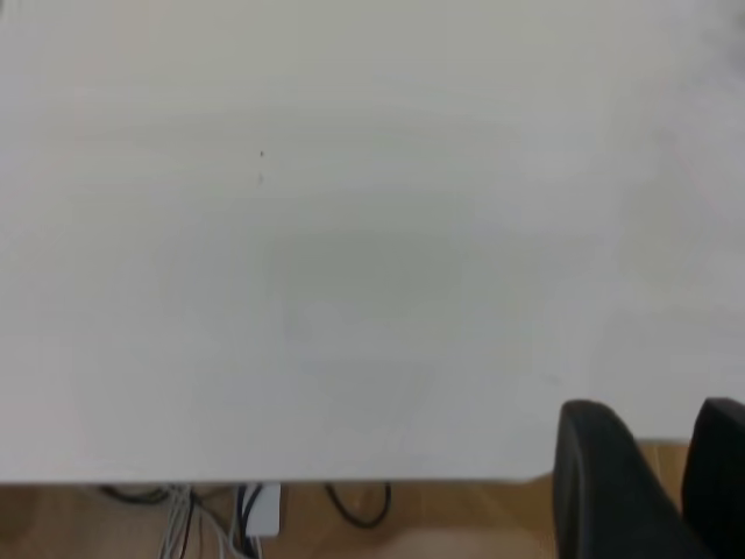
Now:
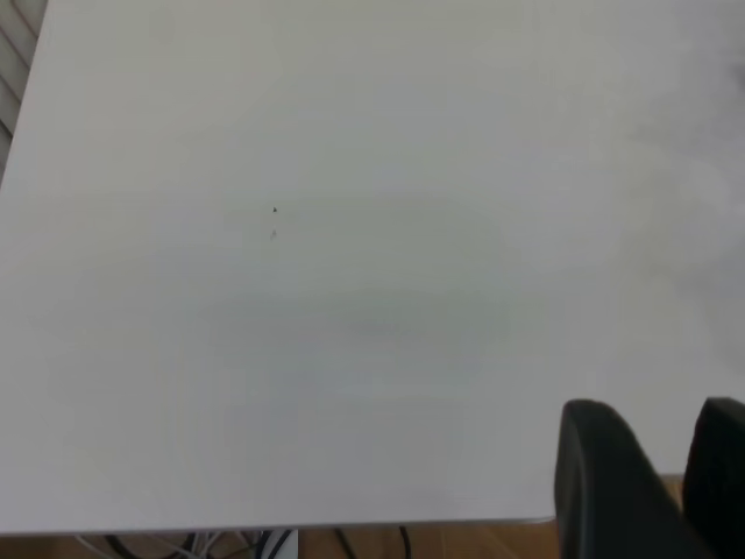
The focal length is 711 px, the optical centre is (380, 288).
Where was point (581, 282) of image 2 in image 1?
[576, 243]
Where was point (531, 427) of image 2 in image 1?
[518, 389]
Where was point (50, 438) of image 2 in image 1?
[32, 387]
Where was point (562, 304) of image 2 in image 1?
[556, 265]
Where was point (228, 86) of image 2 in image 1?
[217, 23]
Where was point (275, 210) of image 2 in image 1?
[264, 158]
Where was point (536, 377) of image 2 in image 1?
[525, 339]
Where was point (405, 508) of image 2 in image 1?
[390, 465]
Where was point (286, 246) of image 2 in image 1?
[276, 196]
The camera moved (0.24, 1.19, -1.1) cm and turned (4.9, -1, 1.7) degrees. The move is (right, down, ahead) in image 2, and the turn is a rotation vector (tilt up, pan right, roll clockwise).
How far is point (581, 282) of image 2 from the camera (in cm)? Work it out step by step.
In image 1: (576, 243)
Lens distortion: small
Corrected for the turn = (576, 243) rotated by (-4.9, 1, -1.7) degrees = (588, 298)
Shift in y = 298 - 282 = 16 px
Pixels from centre = 298 - 288 = 10 px
Depth = (focal length · move down - pixels from centre · move ahead) / shift = (711 · 1.19 - 10 · (-1.1)) / 16 = (846.09 - (-11)) / 16 = 857.09 / 16 = 53.6 cm
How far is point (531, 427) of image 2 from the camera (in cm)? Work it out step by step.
In image 1: (518, 389)
Lens distortion: small
Corrected for the turn = (518, 389) rotated by (-4.9, 1, -1.7) degrees = (537, 448)
Shift in y = 448 - 427 = 21 px
Pixels from centre = 448 - 288 = 160 px
Depth = (focal length · move down - pixels from centre · move ahead) / shift = (711 · 1.19 - 160 · (-1.1)) / 21 = (846.09 - (-176)) / 21 = 1022.09 / 21 = 48.7 cm
